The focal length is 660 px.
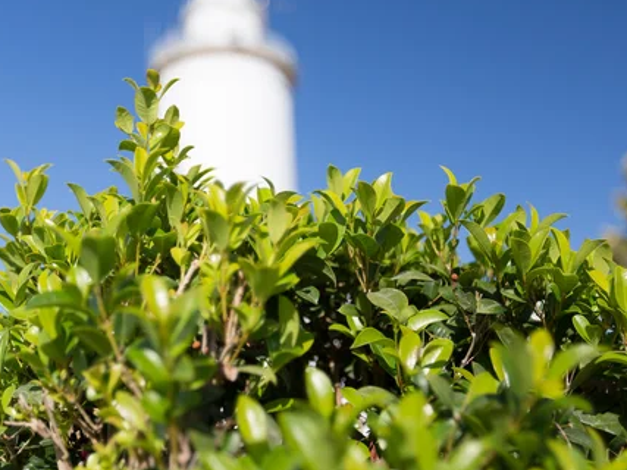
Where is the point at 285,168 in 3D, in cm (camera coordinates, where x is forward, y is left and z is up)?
(1981, 85, 203)

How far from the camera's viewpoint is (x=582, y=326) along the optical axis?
148 centimetres

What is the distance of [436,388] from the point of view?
1073 mm

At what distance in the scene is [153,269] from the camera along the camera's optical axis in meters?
1.43

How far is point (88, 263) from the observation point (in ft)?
3.33

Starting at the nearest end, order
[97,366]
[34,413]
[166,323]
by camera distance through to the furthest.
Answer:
[166,323] < [97,366] < [34,413]

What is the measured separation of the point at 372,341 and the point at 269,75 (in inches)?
762

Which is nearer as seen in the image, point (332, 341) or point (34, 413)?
point (34, 413)

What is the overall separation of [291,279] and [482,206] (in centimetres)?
72

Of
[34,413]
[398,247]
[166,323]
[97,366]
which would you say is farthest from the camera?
[398,247]

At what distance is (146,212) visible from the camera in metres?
1.33

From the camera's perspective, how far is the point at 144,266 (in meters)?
1.51

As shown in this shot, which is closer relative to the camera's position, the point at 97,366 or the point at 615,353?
the point at 97,366

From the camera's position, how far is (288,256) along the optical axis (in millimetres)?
1160

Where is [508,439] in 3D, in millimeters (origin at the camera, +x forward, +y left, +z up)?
(1027, -294, -310)

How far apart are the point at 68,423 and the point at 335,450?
721 mm

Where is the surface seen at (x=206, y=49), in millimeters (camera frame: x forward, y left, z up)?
(19445, 3235, 5605)

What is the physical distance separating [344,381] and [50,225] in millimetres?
825

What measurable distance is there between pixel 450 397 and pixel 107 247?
23.6 inches

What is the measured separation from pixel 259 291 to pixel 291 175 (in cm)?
1939

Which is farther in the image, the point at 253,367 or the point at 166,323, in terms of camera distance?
the point at 253,367

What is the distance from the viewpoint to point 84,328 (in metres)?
1.00

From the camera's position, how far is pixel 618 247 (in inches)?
678
